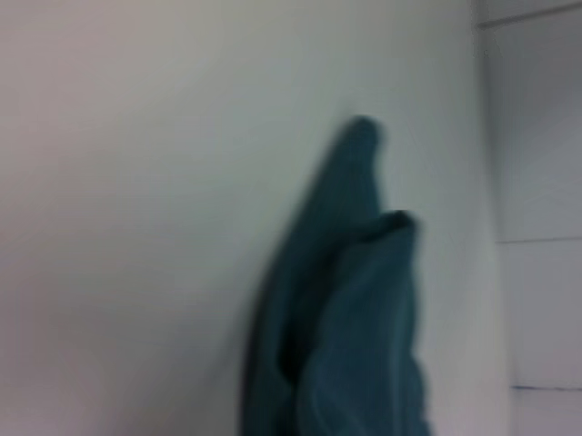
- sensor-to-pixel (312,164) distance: 25.3 centimetres.
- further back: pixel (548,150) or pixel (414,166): Pixel (548,150).
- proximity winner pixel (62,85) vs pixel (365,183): Pixel (62,85).
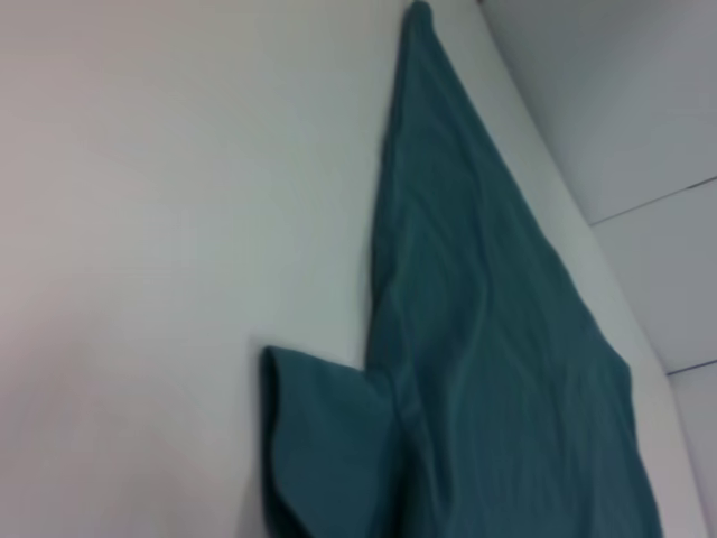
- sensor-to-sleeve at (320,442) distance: 26.0 centimetres.
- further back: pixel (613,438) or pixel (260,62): Pixel (613,438).
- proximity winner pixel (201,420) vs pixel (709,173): Pixel (201,420).
